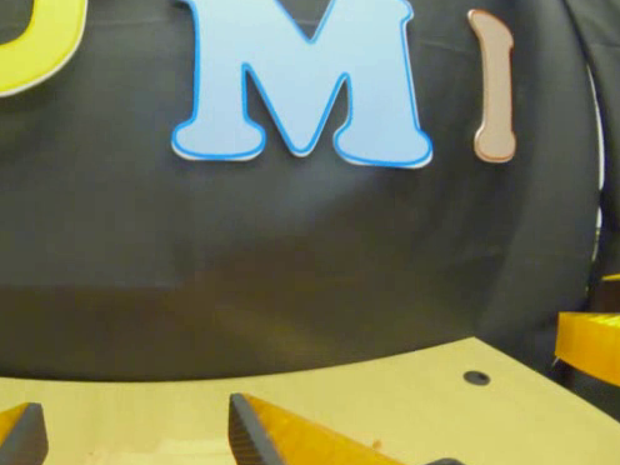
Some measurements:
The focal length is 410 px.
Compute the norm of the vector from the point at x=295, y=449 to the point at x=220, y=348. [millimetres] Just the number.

507

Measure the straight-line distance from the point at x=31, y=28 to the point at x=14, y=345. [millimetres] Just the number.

542

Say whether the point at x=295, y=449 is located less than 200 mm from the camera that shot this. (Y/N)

Y

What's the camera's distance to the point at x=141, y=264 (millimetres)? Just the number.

504

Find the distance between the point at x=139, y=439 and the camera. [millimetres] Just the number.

401

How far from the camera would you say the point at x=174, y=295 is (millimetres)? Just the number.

530

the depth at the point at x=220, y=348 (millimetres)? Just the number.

579

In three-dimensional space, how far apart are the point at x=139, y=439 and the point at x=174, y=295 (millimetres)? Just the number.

232

